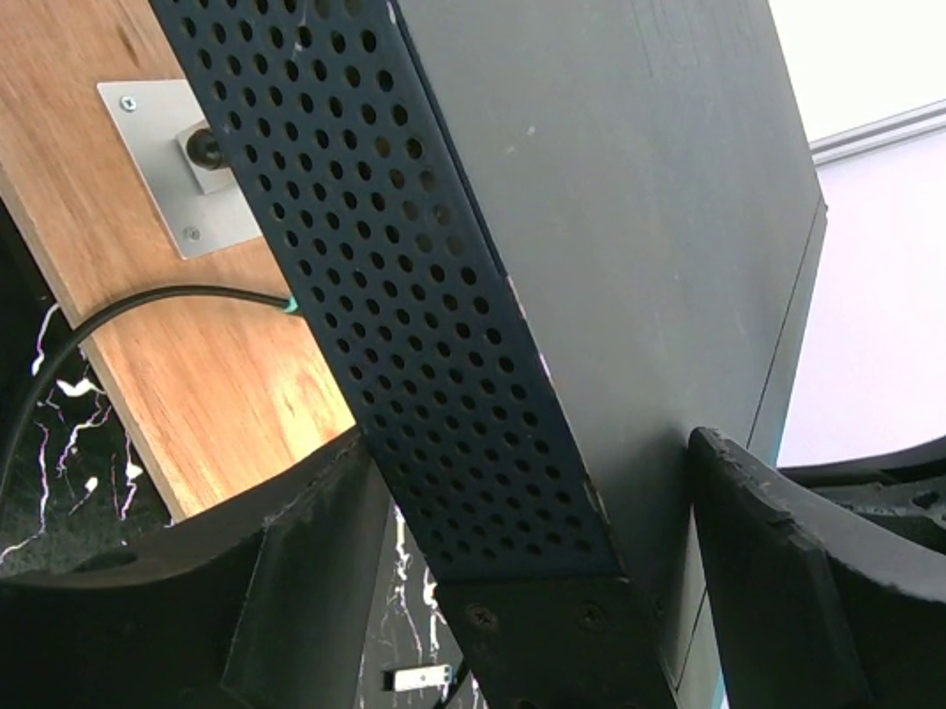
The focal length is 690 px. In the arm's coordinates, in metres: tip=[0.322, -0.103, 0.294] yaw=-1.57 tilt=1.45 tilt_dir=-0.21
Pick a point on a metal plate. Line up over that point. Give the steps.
Metal plate: at (150, 111)
Spot straight below the gripper: (542, 444)
Error right in the image ~ 0.008 m (measured in the arm's xy plane; from this camera angle, the point appears left of the landing spot)
Error up in the image ~ 0.242 m
Image right, in the arm's axes = (cos(yaw), sin(yaw)) = (cos(-1.57), sin(-1.57)) = (0.001, -1.000)
Image up, in the arm's axes = (-sin(yaw), cos(yaw)) = (1.000, 0.001)
Move = error right * image right + error up * image up = 0.008 * (0.001, -1.000) + 0.242 * (1.000, 0.001) = (0.242, -0.008) m
Target = tip + move = (0.322, -0.103) + (0.242, -0.008) = (0.564, -0.111) m
Length of the move = sqrt(0.242**2 + (-0.008)**2) = 0.242 m
Already lined up (within 0.02 m)? 0.242 >= 0.02, so no
